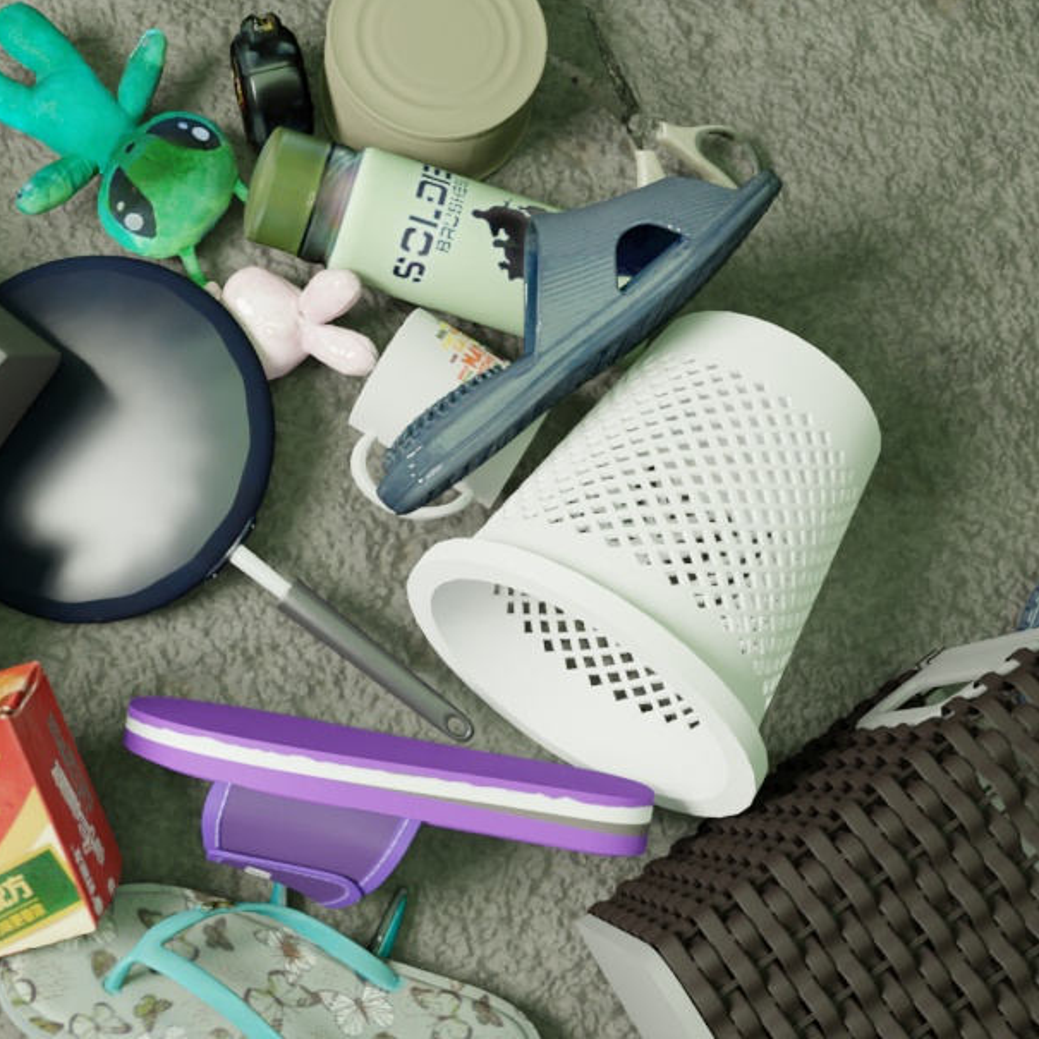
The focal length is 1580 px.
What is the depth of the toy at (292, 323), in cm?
86.6
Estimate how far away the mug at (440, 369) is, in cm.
85.4
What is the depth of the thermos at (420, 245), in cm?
87.5
